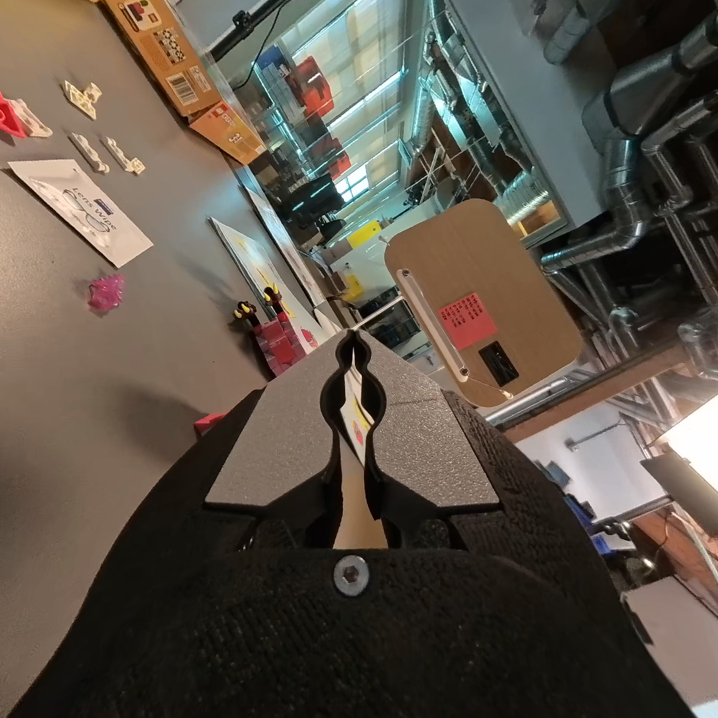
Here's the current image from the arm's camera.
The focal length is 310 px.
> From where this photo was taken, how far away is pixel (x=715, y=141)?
223.1 cm
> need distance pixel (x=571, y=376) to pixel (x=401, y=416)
497.2 cm
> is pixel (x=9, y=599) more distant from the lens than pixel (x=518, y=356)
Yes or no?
No
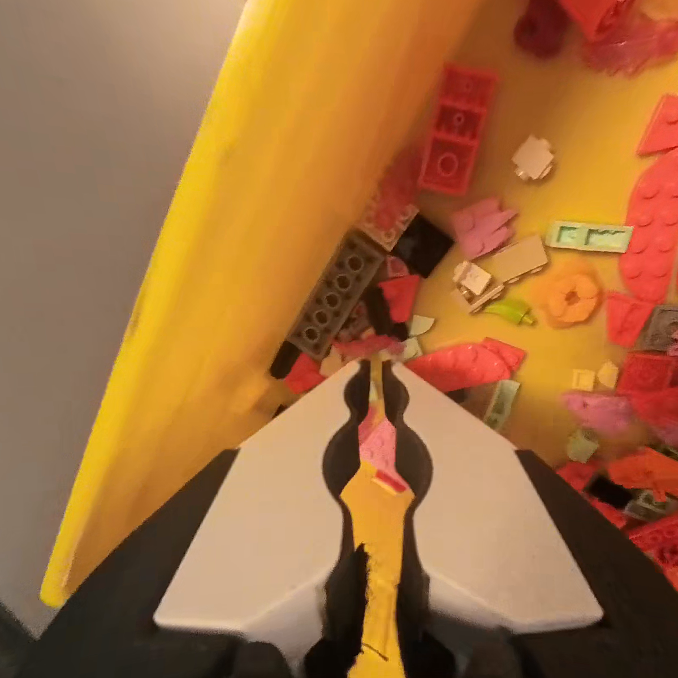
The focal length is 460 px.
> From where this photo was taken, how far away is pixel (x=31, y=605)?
29.0 cm
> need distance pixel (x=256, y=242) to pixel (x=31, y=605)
32.6 cm
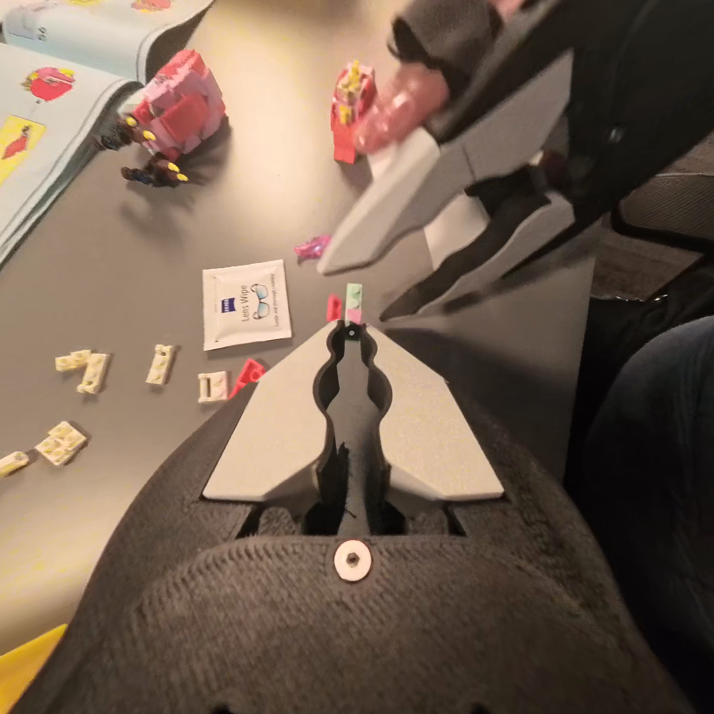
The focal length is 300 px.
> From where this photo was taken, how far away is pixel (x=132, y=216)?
20.2 cm
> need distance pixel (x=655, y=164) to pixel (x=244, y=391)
18.0 cm
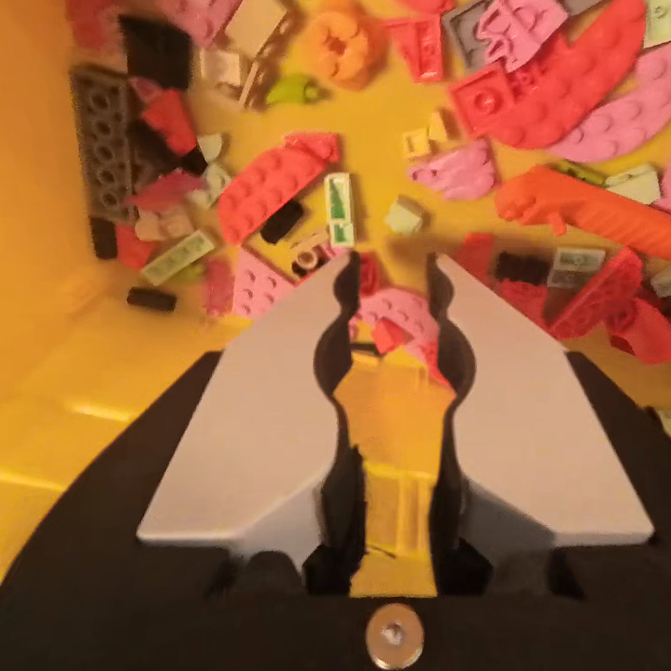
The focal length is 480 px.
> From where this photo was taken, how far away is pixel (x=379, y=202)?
15.8 cm
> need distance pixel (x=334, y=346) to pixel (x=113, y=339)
12.1 cm
